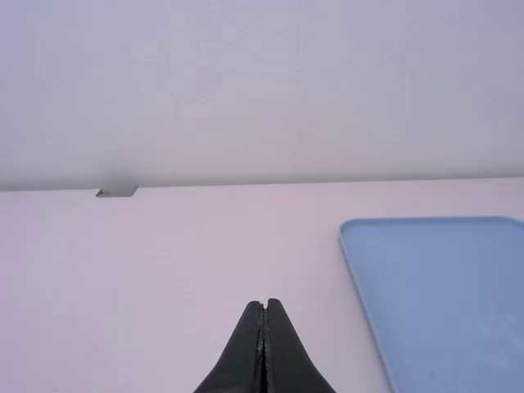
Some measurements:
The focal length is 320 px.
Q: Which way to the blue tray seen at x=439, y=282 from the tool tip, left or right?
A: right
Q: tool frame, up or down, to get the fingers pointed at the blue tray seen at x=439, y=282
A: down
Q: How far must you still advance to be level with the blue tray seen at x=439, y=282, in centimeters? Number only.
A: 21
